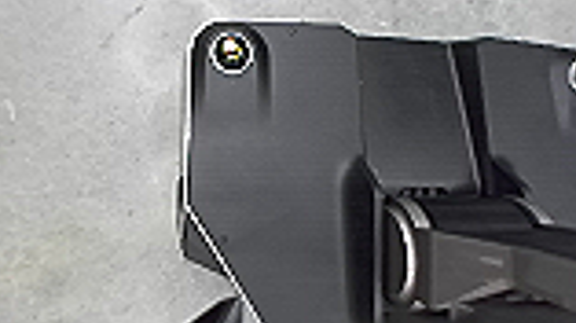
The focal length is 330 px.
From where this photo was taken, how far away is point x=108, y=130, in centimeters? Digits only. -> 67.9
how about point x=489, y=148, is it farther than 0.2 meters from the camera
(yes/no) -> Yes
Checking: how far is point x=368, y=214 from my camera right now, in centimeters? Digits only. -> 40.1
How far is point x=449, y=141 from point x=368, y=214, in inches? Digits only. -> 8.1
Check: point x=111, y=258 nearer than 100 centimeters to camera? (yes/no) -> Yes
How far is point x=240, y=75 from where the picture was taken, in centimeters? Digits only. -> 42.5
